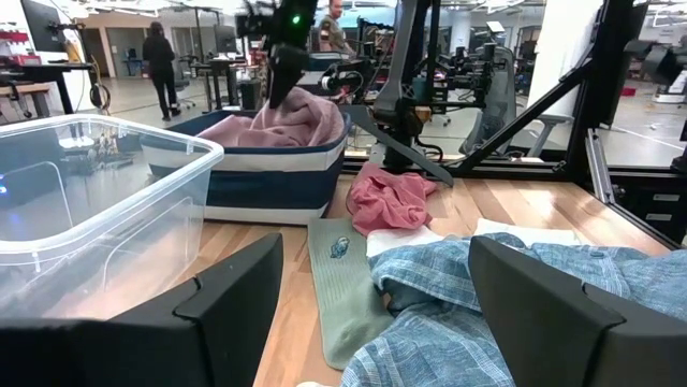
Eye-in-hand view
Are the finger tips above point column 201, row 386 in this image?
yes
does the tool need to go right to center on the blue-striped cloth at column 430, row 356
yes
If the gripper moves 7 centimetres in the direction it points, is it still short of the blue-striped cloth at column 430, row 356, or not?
yes
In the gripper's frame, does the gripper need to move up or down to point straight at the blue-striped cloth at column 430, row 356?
down
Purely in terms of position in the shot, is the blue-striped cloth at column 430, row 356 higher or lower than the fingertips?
lower
